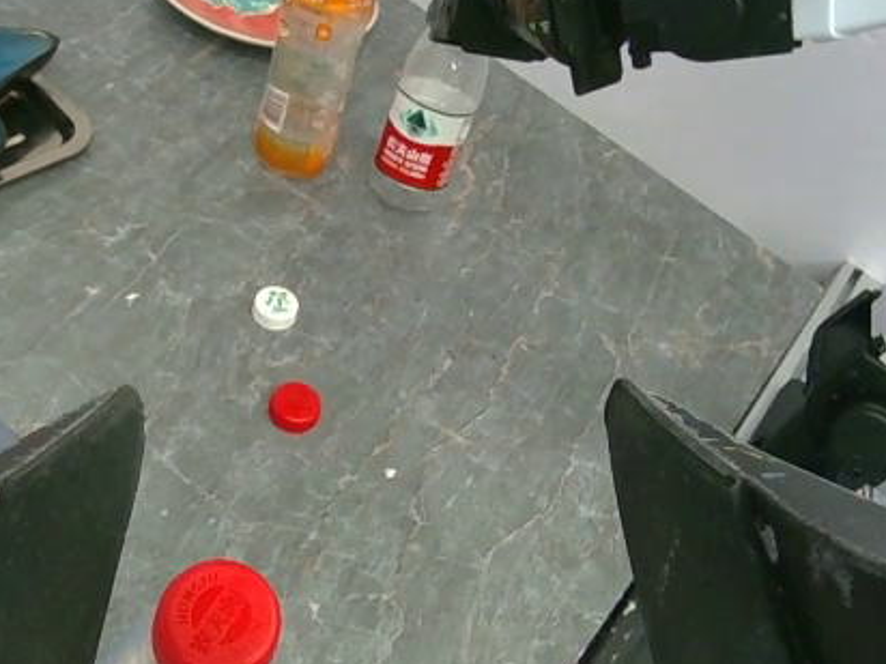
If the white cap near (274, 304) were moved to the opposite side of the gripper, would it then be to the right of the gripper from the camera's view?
yes
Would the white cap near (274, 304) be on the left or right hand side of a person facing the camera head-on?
right
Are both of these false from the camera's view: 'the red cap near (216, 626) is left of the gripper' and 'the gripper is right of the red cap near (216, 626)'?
no
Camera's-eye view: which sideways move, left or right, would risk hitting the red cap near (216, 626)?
left
